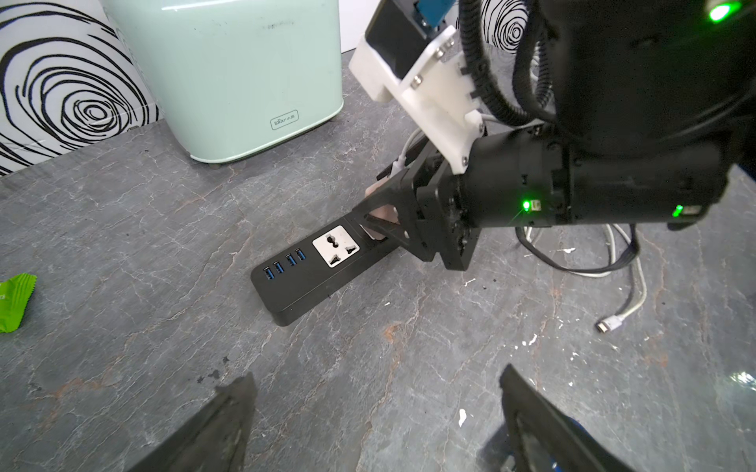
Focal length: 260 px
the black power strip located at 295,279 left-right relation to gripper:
left
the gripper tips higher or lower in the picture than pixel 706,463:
higher
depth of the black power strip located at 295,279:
23.2 cm
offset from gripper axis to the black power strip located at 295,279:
left 7.0 cm and down 4.7 cm
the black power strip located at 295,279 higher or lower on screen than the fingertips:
higher
